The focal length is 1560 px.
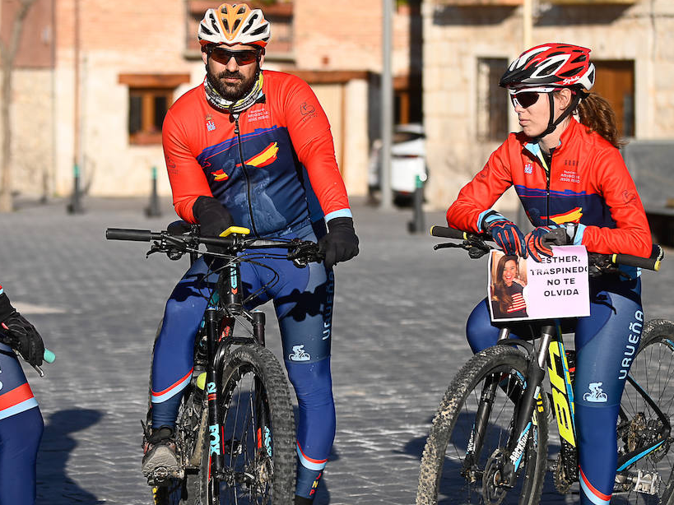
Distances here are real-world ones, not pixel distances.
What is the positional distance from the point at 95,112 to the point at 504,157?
31.7 m

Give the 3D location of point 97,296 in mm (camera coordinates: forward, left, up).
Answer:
(14296, 2214, -406)

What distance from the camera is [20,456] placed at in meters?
4.84

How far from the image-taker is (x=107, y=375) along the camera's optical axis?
9866 mm

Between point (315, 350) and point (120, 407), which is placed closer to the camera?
point (315, 350)

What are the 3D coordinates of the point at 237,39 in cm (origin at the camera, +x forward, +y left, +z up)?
(547, 35, 75)

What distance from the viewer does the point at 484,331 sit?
5.49m

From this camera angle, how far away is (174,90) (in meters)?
37.2

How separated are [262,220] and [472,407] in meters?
1.24

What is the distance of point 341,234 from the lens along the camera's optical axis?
5.15m

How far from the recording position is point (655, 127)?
2960 cm

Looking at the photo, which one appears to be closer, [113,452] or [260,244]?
[260,244]

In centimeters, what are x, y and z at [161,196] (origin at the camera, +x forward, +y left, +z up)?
(3631, 410, 132)

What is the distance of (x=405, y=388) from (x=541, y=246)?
4293 millimetres

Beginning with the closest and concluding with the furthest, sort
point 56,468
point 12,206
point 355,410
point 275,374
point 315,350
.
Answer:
point 275,374
point 315,350
point 56,468
point 355,410
point 12,206

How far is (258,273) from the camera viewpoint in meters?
5.66

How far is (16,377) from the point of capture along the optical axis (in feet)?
15.8

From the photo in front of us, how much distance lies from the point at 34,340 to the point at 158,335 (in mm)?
1071

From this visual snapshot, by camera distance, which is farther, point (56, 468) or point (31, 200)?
point (31, 200)

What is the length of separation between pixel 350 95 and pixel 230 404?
109ft

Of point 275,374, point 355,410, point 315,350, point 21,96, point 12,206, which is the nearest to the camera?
point 275,374

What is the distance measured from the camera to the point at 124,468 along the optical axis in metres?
7.19

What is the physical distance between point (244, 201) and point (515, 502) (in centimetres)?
149
